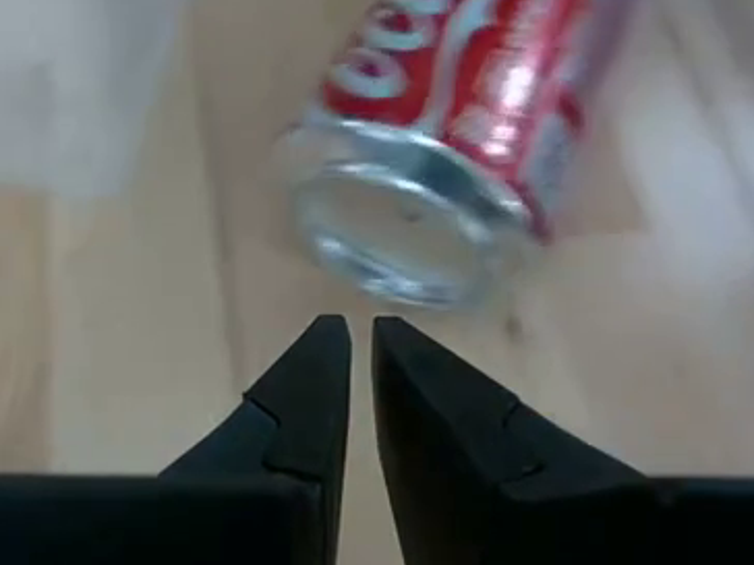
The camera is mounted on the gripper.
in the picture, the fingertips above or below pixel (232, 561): above
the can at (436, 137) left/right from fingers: 21 mm right
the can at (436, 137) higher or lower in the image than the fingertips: higher
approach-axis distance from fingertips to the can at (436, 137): 50 mm
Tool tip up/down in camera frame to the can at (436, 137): up
